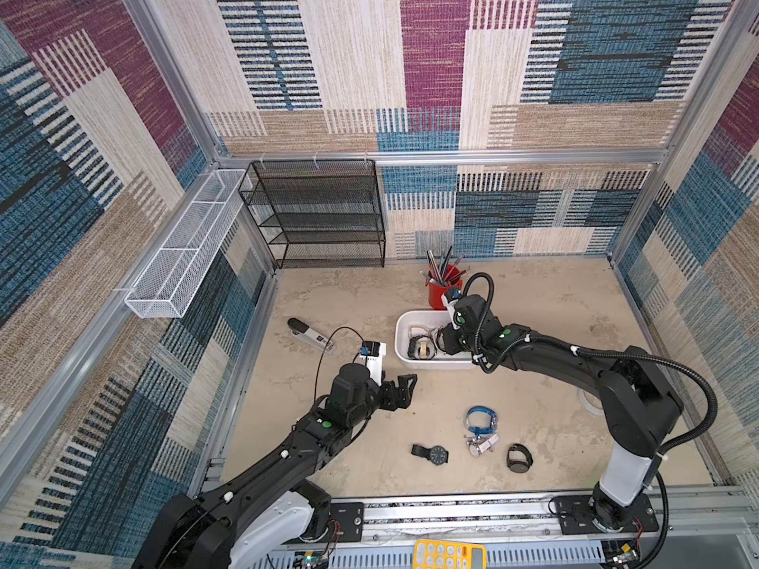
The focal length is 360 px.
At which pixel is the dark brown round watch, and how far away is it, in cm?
(518, 466), 79.7 cm
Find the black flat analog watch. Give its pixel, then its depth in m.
(437, 454), 0.829 m
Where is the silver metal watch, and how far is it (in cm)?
(477, 445), 81.6 cm
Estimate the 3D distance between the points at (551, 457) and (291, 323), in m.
0.752
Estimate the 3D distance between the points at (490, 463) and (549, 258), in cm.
73.3
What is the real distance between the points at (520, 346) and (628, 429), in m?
0.204
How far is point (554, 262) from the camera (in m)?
1.230
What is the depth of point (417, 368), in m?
0.964
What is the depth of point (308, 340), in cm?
100.6
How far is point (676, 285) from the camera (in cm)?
97.2
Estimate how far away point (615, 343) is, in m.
1.023
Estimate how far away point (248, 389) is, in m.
0.954
